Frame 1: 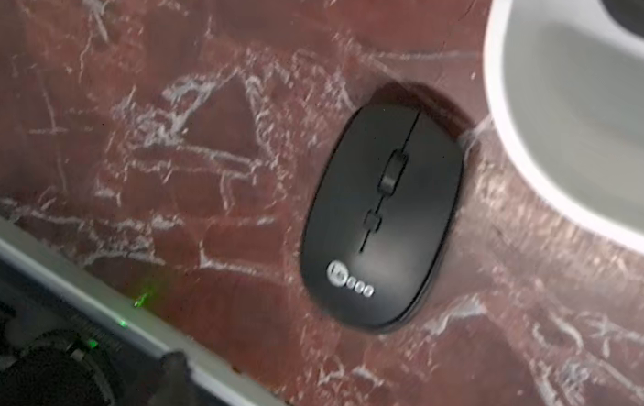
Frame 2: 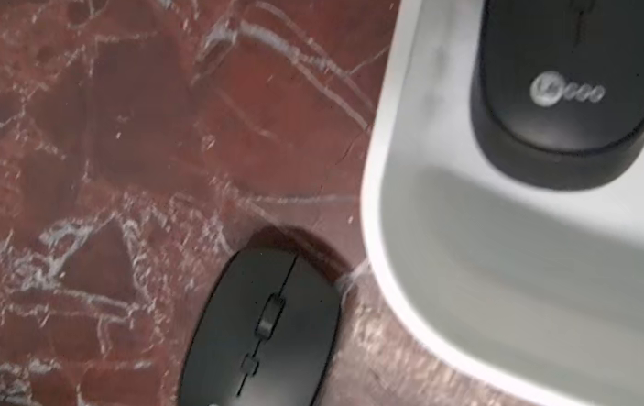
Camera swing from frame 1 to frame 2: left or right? right
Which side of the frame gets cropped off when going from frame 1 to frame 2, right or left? left
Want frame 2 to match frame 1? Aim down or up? down
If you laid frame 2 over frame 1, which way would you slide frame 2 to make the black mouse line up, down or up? up
